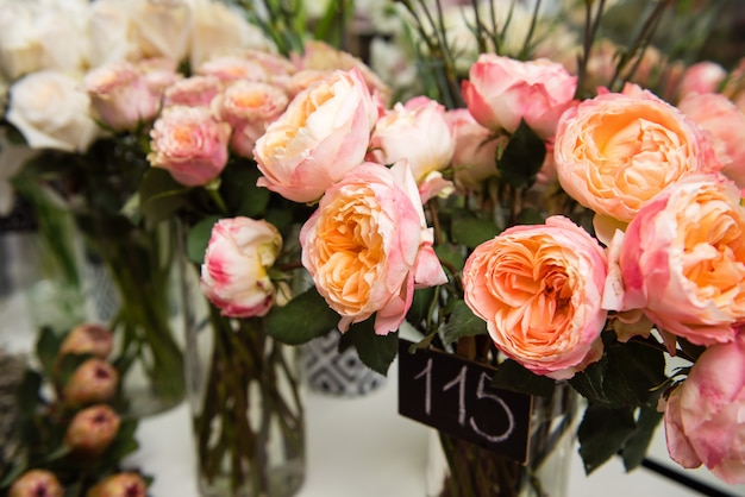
What's the distance from my viewpoint to the point at (370, 213)?
Answer: ~49.4 centimetres
Where along the depth axis is the black chalkboard price tag at (463, 401), counting from the camera?
Answer: ~58.2 centimetres
If you stretched a string from the green leaf at (301, 319) straight to the black chalkboard price tag at (463, 401), how long would it be?
Answer: ~10.9 centimetres
